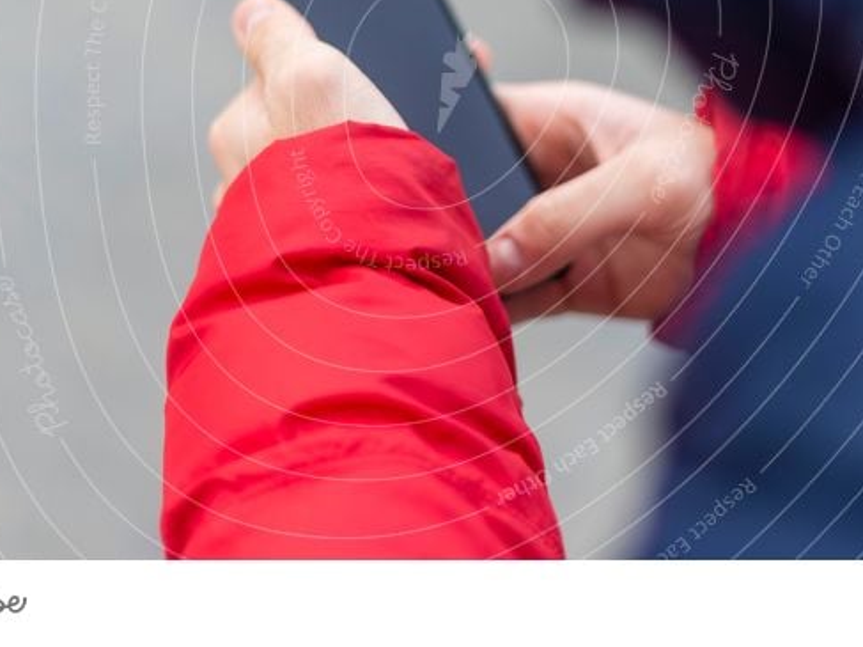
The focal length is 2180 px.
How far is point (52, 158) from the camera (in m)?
0.83
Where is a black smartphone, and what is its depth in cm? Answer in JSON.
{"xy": [408, 55], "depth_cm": 84.6}
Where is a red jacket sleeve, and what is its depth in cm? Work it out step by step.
Position in the image: (349, 369)
Opposite edges: (318, 132), (371, 553)
Size in pixels = sqrt((371 - 318)^2 + (553 - 132)^2) = 424 px
Physical size: about 15.0 cm
Distance = focal length * physical size / size in pixels = 2180 * 15.0 / 424 = 77.1 cm
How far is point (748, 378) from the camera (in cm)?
85.2
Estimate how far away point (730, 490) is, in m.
0.84
